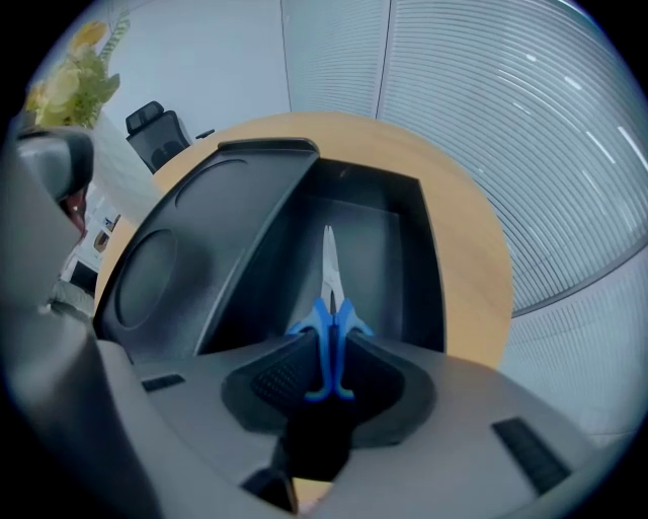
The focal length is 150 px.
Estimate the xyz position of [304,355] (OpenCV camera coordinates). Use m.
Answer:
(-0.013, 0.057, 0.080)

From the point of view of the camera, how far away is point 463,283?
15.5 centimetres

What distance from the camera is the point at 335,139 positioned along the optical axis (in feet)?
1.17

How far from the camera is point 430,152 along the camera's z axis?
37.9 cm

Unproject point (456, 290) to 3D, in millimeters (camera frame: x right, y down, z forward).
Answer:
(156, 39, 150)

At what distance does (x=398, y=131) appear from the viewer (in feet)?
1.57

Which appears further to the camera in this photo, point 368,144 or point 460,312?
point 368,144

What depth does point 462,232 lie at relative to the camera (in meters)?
0.20

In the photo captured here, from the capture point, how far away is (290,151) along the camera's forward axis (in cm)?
15.1

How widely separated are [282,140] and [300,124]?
0.47 metres

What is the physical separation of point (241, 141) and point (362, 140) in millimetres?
357

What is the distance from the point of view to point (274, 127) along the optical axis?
0.42m

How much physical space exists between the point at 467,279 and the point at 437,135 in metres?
0.60

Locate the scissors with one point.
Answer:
(327, 303)

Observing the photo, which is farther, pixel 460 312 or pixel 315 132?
pixel 315 132

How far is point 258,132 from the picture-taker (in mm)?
396

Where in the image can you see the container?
(405, 253)

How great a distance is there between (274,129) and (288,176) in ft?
1.53
